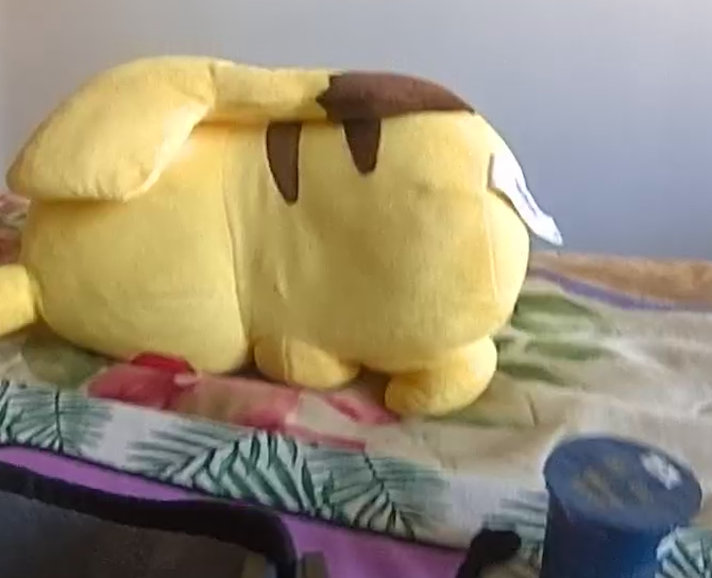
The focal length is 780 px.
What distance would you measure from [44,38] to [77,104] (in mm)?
1335

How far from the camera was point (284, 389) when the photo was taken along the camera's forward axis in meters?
0.526

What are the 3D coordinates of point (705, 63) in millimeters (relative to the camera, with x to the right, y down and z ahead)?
(638, -424, 1301)

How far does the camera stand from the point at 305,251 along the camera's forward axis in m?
0.518

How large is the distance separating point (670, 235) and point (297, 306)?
111.3cm

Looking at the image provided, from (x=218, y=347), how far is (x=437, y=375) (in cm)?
15.1

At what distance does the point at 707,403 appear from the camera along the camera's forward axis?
0.546 metres

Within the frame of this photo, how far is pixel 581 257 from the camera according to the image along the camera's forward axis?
74.7cm

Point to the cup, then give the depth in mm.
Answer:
(617, 530), 281 mm

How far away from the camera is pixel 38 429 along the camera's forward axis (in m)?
0.432

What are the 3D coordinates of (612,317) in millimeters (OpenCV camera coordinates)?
(222, 20, 656)

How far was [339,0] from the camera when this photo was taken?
146.2cm

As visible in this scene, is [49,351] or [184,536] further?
[49,351]

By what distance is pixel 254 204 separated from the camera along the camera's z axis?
53.2 centimetres

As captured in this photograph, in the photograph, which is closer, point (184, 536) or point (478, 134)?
point (184, 536)

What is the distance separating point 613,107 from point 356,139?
3.325ft

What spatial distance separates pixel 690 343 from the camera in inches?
24.38

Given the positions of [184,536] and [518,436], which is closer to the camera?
[184,536]
